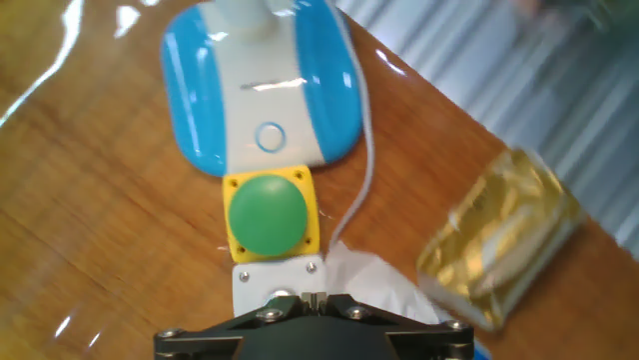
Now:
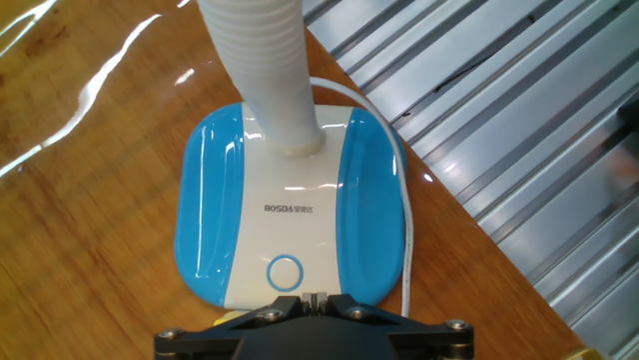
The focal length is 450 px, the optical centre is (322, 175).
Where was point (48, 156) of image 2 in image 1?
[46, 87]
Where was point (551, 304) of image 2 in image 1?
[482, 123]
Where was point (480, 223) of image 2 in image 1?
[419, 71]
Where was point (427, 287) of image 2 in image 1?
[385, 130]
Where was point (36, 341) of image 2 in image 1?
[80, 237]
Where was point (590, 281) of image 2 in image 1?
[510, 99]
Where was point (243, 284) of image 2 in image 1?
[238, 152]
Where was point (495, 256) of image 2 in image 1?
[435, 96]
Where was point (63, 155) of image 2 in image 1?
[58, 83]
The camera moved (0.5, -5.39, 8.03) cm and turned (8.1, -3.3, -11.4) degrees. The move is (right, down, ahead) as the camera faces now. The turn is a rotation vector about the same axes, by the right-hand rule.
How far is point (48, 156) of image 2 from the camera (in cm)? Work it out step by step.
Same point in image 1: (46, 87)
Lens distortion: small
With the camera's turn undone = (46, 87) rotated by (-8.1, 3.3, 11.4) degrees = (102, 106)
Shift in x = 102 − 48 = 54 px
Pixels from centre = 102 − 322 = -220 px
Depth = (focal length × move right − pixels from centre × move ahead) / shift = (450 × 0.5 − (-220) × 8.03) / 54 = (225 − (-1766.6)) / 54 = 1991.6 / 54 = 36.9 cm
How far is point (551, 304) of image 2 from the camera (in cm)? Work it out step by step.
Same point in image 1: (482, 123)
Lens distortion: small
With the camera's turn undone = (482, 123) rotated by (-8.1, 3.3, 11.4) degrees = (512, 222)
Shift in y = 222 − 304 = -82 px
Pixels from centre = 222 − 175 = 47 px
Depth = (focal length × move down − pixels from centre × move ahead) / shift = (450 × (-5.39) − 47 × 8.03) / (-82) = (-2425.5 − 377.41) / (-82) = -2802.91 / (-82) = 34.2 cm
